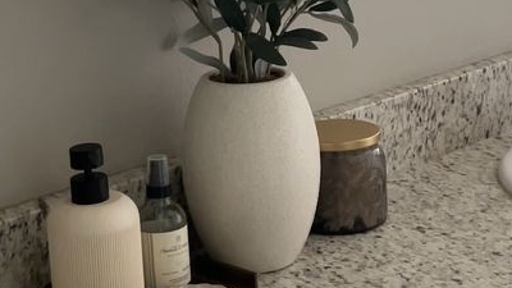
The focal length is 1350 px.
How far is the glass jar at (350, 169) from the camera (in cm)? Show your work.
Edges: (348, 117), (348, 235)
Real size ≈ 12.3 cm
Size in pixels = 235 - 117 = 118 px
Distance = focal length * real size / size in pixels = 1350 * 12.3 / 118 = 140.7 cm
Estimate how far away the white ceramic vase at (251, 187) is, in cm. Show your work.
Edges: (259, 81), (259, 276)
Real size ≈ 18.3 cm
Size in pixels = 276 - 81 = 195 px
Distance = focal length * real size / size in pixels = 1350 * 18.3 / 195 = 126.7 cm
